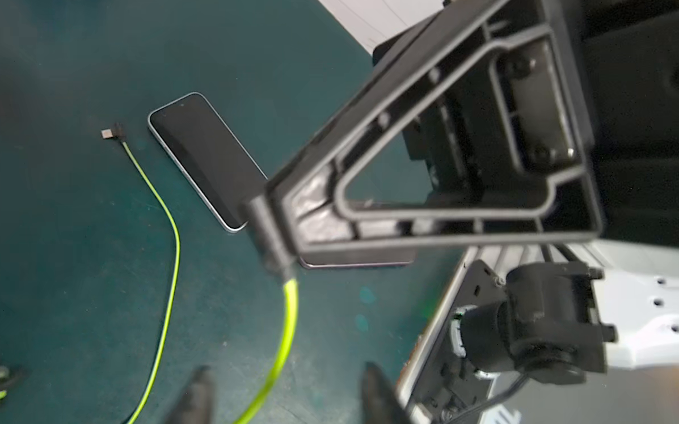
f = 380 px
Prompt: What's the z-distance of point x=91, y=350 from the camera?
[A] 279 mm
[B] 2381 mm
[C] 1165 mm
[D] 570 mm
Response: [A] 279 mm

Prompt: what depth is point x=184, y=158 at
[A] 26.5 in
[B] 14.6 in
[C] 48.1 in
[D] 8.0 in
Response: [B] 14.6 in

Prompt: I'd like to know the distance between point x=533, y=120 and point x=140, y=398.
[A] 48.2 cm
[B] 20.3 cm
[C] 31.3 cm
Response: [C] 31.3 cm

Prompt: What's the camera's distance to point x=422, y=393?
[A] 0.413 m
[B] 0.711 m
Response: [A] 0.413 m

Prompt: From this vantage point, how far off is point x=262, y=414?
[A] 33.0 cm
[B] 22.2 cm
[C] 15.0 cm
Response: [A] 33.0 cm

